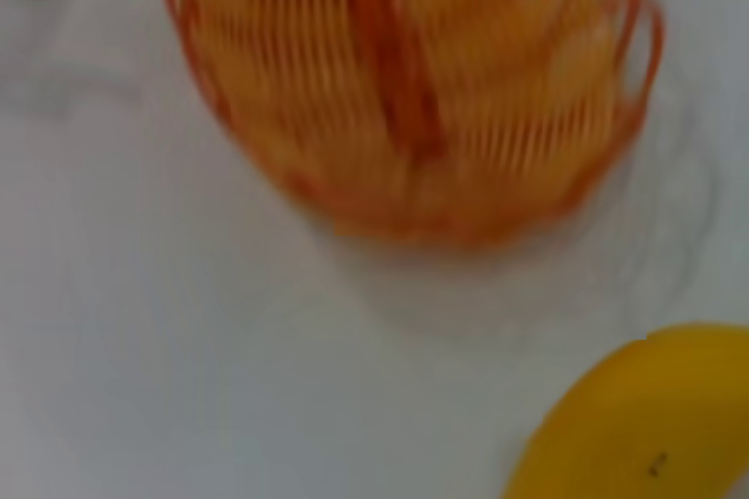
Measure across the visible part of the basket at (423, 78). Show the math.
Real size ≈ 13.0 cm
Edges: (199, 86), (650, 86)
Size in pixels = 650 − 199 = 451 px
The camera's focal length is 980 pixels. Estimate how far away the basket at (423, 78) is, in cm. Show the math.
Depth = focal length × real size / size in pixels = 980 × 13.0 / 451 = 28.2 cm
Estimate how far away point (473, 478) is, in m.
0.248
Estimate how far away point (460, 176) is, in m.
0.283
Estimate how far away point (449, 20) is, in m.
0.308
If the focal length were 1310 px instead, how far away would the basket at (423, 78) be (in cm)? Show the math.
Depth = focal length × real size / size in pixels = 1310 × 13.0 / 451 = 37.8 cm
